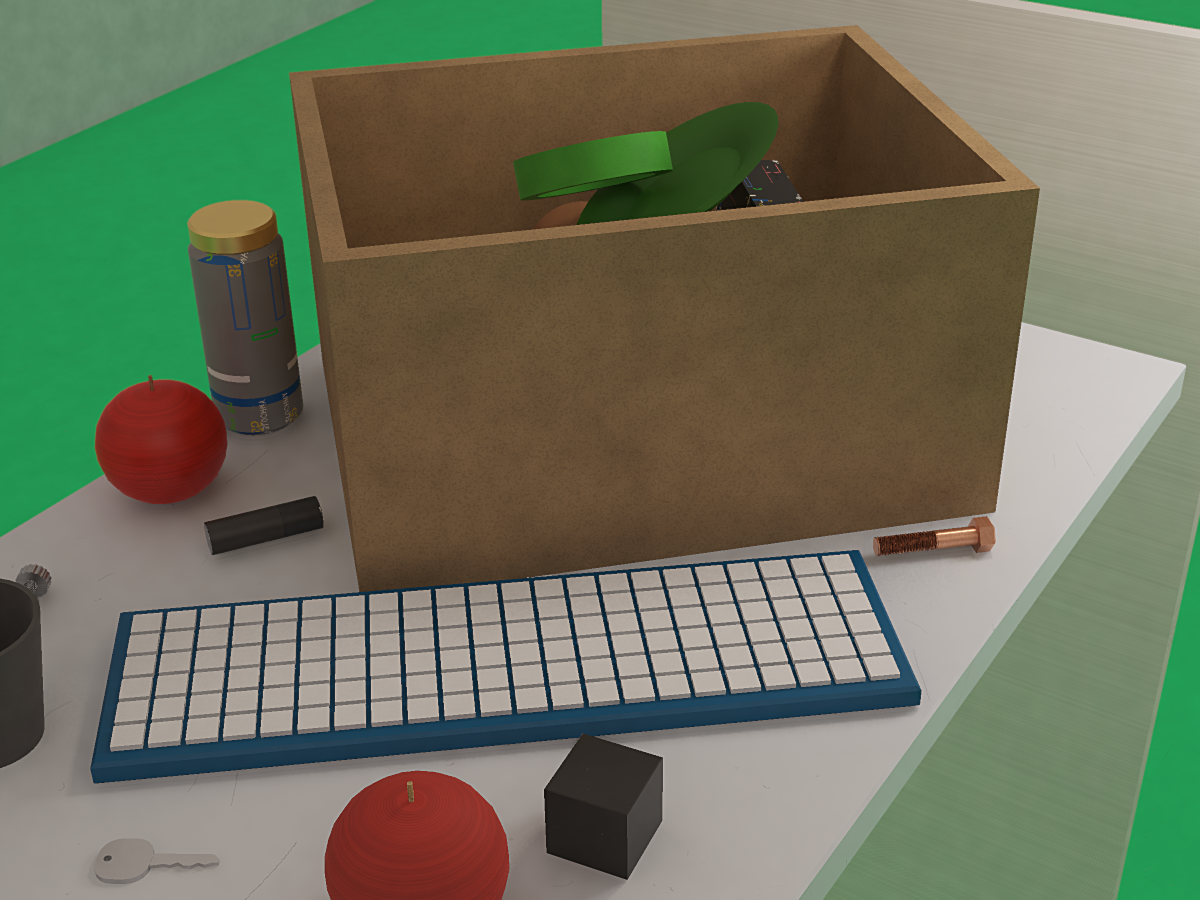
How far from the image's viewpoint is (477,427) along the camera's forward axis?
0.94 meters

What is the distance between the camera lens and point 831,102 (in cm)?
119.6

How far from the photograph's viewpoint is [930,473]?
1.02m

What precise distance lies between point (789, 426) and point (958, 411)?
0.11 m

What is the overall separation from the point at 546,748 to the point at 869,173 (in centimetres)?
49.9

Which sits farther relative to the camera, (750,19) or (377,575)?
(750,19)

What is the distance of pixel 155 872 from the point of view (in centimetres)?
80.2

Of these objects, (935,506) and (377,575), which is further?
(935,506)

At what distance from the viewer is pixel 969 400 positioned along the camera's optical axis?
1.00 m

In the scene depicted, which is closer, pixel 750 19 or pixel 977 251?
pixel 977 251

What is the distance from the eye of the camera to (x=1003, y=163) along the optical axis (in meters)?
0.97

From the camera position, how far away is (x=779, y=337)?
950mm

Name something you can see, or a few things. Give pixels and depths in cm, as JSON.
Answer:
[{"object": "key", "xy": [140, 861], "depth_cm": 80.4}, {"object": "bolt", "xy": [940, 539], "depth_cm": 100.6}]

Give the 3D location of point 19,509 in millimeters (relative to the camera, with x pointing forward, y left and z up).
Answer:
(2731, 951, -97)

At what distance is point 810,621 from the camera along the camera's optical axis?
938 mm

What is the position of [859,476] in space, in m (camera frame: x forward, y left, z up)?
(1.014, -0.158, -0.016)

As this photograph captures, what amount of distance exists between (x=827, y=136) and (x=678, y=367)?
0.34 m

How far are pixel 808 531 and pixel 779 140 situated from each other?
32.5 cm
